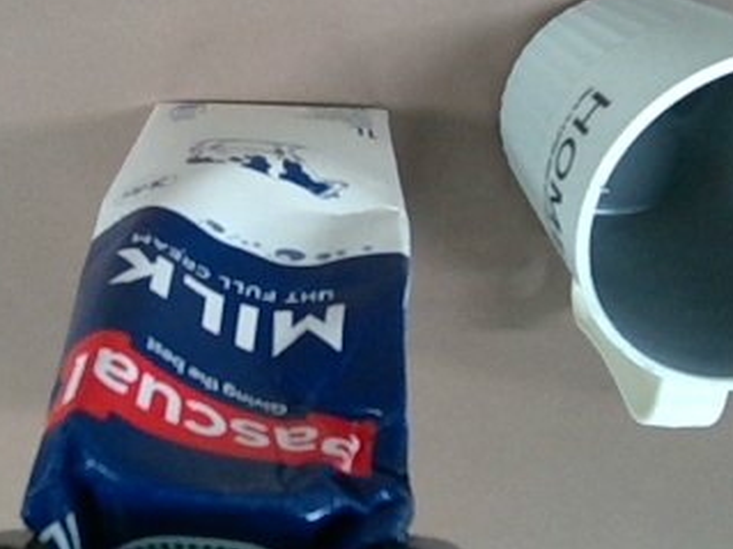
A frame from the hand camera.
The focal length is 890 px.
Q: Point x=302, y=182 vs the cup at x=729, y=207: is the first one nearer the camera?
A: yes
